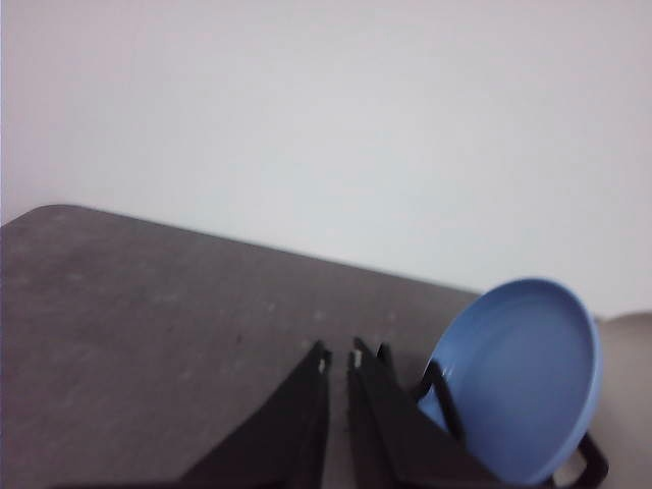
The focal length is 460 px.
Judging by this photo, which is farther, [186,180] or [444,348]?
[186,180]

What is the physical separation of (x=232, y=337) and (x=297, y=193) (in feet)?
0.96

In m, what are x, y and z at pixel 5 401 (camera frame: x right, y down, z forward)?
(-0.275, 0.130, 0.381)

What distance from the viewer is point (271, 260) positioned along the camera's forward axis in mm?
757

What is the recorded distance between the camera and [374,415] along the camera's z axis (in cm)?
8.7

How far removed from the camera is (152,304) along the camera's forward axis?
0.56m

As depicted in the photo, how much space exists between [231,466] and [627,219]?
0.86 m

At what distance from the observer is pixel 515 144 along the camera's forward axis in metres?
0.71

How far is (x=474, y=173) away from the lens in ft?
2.41

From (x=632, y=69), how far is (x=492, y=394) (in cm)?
53.6

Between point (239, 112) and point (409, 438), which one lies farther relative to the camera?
point (239, 112)

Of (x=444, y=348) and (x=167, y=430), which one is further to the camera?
(x=444, y=348)

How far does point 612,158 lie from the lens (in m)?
0.72

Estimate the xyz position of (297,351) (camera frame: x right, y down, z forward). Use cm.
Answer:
(-4.9, 12.7, 54.4)

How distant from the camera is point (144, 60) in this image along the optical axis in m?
0.66

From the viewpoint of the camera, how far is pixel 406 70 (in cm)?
66.5

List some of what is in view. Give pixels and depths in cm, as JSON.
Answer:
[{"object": "blue plate", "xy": [525, 376], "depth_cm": 40.2}]

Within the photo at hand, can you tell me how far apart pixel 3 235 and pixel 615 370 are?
0.75 meters
